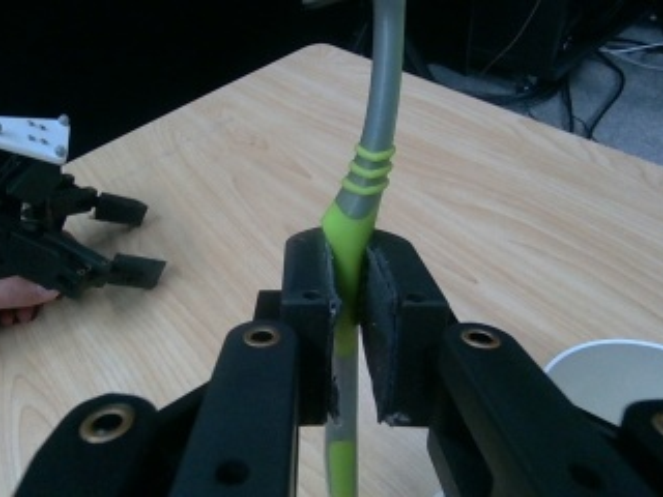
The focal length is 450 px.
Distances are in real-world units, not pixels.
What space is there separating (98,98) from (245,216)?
25.01 inches

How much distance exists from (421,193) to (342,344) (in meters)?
0.29

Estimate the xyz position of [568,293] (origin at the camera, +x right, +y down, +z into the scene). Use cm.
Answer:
(15.2, 2.9, 30.0)

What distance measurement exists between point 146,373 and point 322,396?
0.810ft

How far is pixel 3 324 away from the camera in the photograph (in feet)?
1.08

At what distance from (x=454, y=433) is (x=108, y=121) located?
958 mm

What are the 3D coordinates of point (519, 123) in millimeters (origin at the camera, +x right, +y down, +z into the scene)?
(175, -118, 434)

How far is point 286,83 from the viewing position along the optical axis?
0.55 meters

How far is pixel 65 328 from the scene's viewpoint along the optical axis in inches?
12.70

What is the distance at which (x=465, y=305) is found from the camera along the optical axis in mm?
301

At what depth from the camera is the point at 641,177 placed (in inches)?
14.40

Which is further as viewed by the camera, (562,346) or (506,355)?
(562,346)

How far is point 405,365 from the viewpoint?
0.08 metres

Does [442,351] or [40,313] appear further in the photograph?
[40,313]

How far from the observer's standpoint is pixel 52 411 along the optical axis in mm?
276

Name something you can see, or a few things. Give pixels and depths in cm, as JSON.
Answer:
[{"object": "white cup", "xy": [639, 371], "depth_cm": 17.7}]

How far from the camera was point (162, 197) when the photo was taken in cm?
42.1
